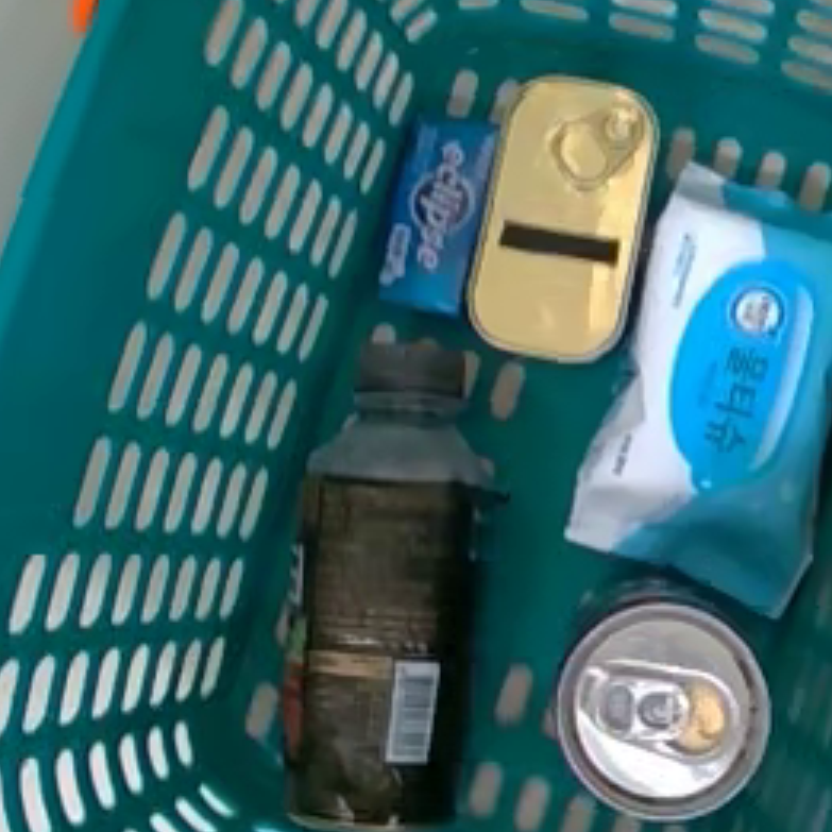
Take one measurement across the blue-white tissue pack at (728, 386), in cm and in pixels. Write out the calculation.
Actual span ~ 6.9 cm
Edges: (633, 361), (830, 414)
Span in the image = sqrt((830 - 633)**2 + (414 - 361)**2) = 204 px
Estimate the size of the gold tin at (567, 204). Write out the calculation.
Actual span ~ 10.1 cm
Edges: (537, 354), (593, 79)
Span in the image = sqrt((593 - 537)**2 + (354 - 79)**2) = 281 px
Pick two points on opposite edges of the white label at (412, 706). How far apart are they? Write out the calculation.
Actual span ~ 3.3 cm
Edges: (406, 762), (418, 661)
Span in the image = sqrt((418 - 406)**2 + (762 - 661)**2) = 102 px
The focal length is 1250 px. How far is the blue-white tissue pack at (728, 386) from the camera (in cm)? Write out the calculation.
Depth = focal length * actual span / span in the image = 1250 * 6.9 / 204 = 42.3 cm
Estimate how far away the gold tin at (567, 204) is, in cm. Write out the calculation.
Depth = focal length * actual span / span in the image = 1250 * 10.1 / 281 = 44.9 cm
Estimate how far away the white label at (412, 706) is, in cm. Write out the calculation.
Depth = focal length * actual span / span in the image = 1250 * 3.3 / 102 = 40.4 cm
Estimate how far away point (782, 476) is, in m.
0.419
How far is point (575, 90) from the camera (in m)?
0.448
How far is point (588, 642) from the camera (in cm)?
32.1
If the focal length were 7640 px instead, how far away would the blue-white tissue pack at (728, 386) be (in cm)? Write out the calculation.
Depth = focal length * actual span / span in the image = 7640 * 6.9 / 204 = 258.4 cm
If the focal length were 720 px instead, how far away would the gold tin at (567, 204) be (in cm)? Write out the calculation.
Depth = focal length * actual span / span in the image = 720 * 10.1 / 281 = 25.9 cm
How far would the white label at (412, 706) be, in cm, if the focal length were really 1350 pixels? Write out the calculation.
Depth = focal length * actual span / span in the image = 1350 * 3.3 / 102 = 43.7 cm
